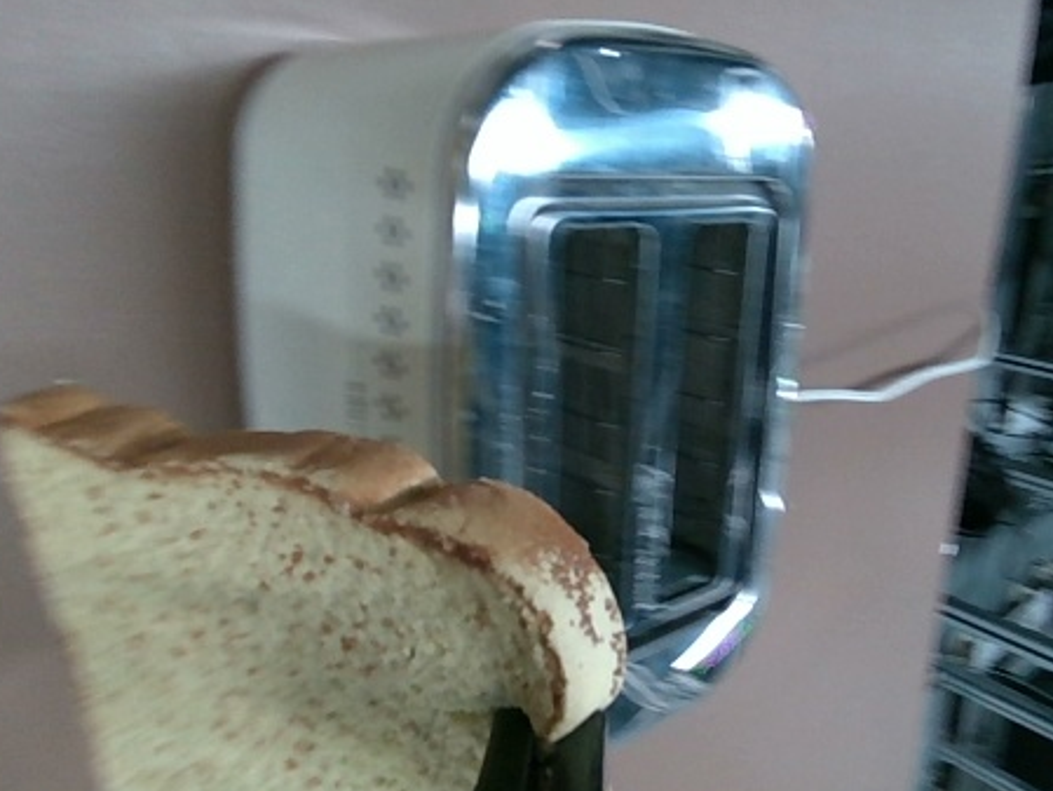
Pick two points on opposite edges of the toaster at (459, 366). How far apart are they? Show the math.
Actual size: about 22.2 cm
Edges: (240, 352), (792, 388)
Size in the image = sqrt((792 - 240)^2 + (388 - 352)^2) = 553 px
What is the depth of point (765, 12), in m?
0.546
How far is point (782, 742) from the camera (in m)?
0.780
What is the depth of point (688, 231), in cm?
31.6
